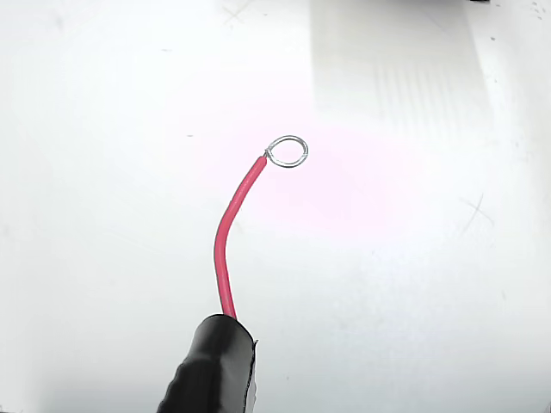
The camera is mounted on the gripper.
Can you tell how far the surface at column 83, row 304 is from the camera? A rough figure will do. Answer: About 24 cm from the camera.
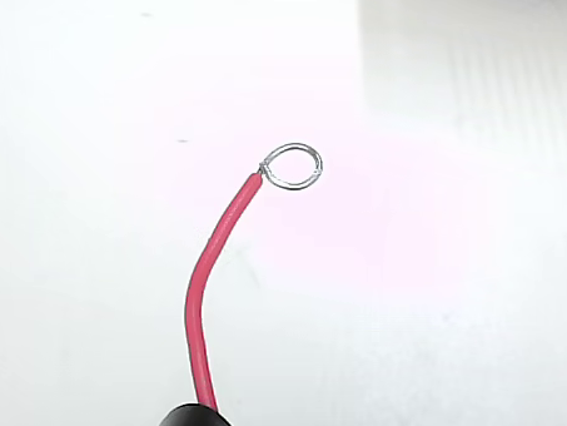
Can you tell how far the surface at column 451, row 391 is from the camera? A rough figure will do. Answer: About 24 cm from the camera.
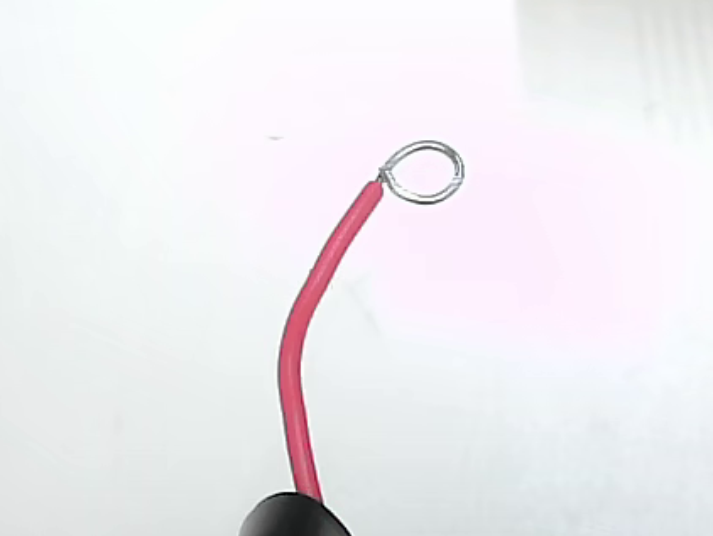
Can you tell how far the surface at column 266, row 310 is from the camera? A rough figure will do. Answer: About 26 cm from the camera.
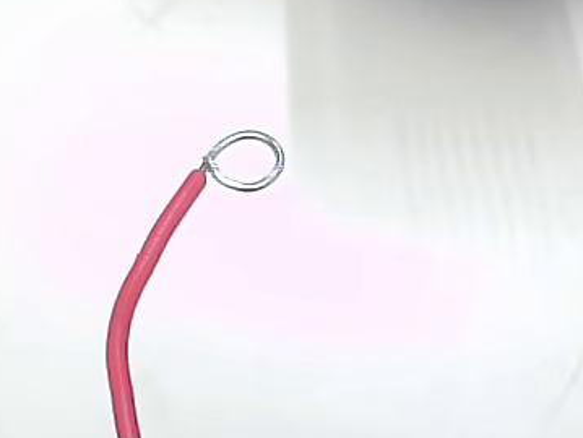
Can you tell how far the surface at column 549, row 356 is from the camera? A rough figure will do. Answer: About 28 cm from the camera.
